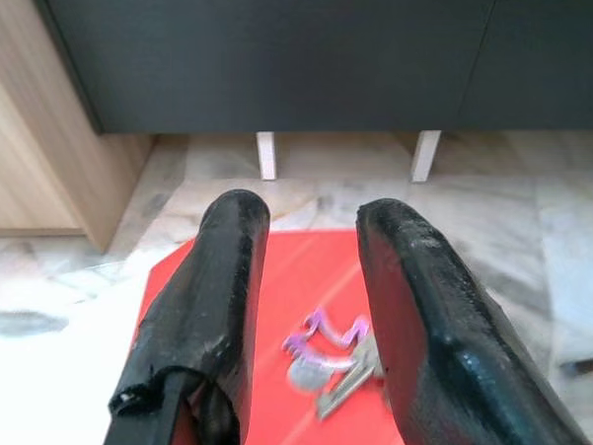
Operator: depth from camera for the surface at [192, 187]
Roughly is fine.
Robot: About 43 in
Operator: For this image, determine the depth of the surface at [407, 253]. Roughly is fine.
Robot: About 3 in
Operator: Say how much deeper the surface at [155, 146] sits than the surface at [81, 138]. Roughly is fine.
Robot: About 15 in
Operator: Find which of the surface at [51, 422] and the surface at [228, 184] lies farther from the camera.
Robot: The surface at [228, 184]
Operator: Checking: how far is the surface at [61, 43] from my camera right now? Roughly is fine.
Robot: About 29 in
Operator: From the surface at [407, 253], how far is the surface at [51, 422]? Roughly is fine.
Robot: About 33 in
